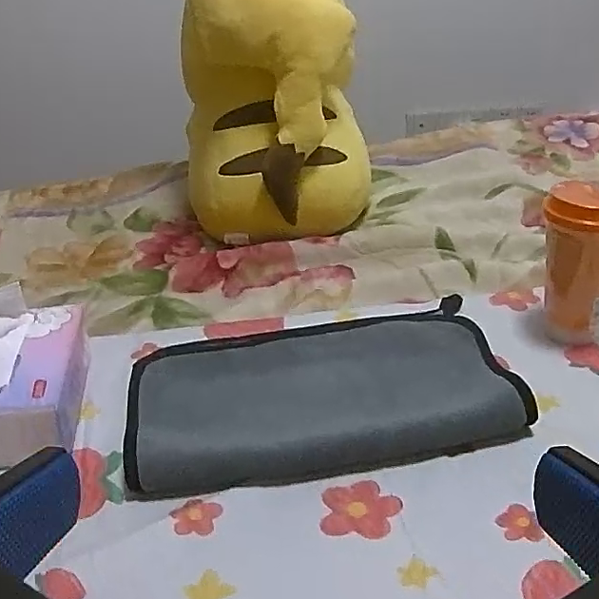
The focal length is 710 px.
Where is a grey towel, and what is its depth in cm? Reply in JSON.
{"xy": [320, 396], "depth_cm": 55.5}
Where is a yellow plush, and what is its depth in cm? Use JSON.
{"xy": [273, 98], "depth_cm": 83.8}
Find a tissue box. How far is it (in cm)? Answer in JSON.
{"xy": [15, 384], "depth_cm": 49.9}
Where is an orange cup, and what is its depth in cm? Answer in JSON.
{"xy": [581, 261], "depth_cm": 58.8}
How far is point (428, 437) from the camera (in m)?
0.504
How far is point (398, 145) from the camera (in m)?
1.168
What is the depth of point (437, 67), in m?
1.909
